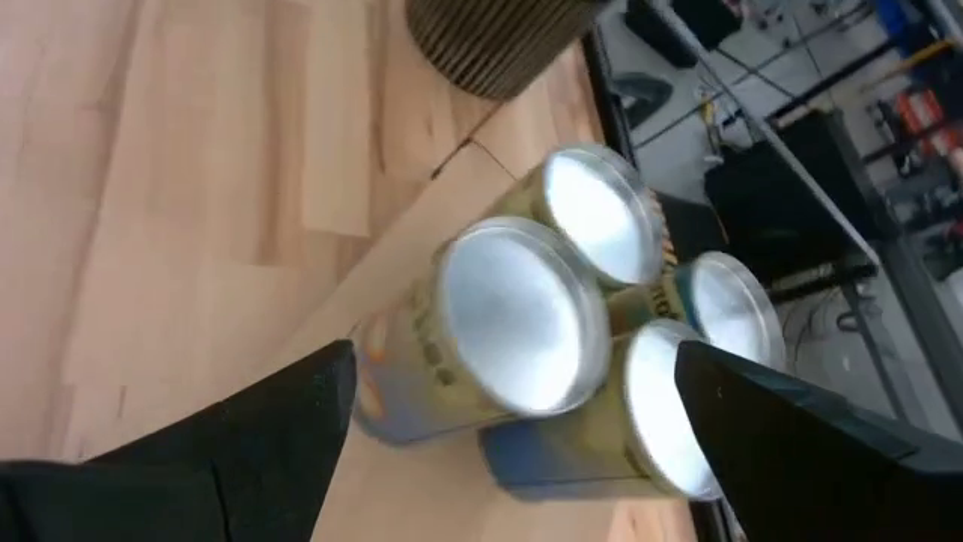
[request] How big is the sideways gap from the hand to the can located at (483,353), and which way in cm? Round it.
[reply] 1 to the left
